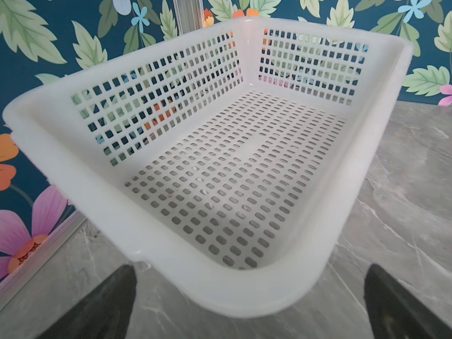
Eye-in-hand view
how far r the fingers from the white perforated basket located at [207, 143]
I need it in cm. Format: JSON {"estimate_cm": 20.8}
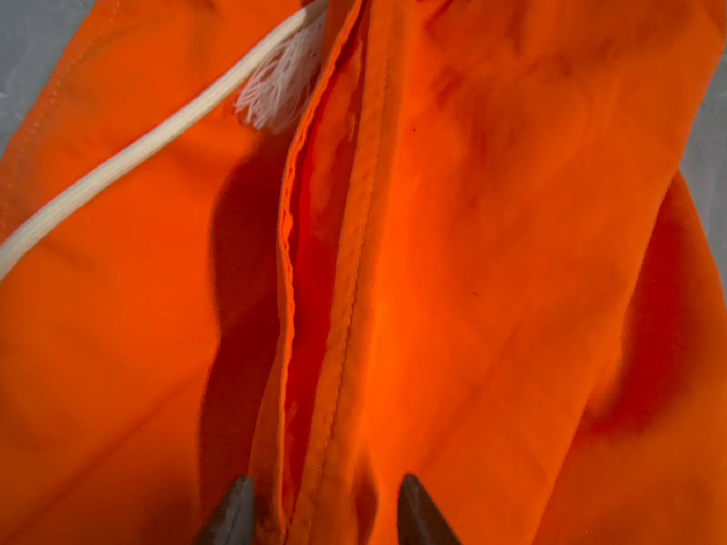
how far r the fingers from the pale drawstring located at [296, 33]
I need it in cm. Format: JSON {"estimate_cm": 15.2}
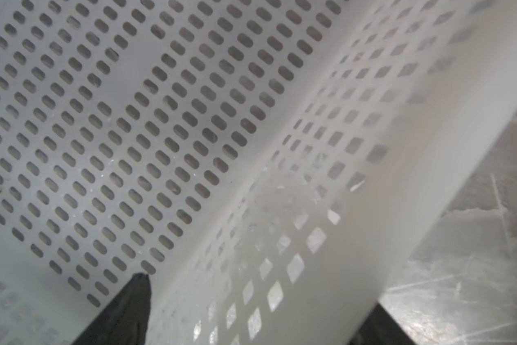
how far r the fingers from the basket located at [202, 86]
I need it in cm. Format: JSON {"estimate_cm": 11.3}
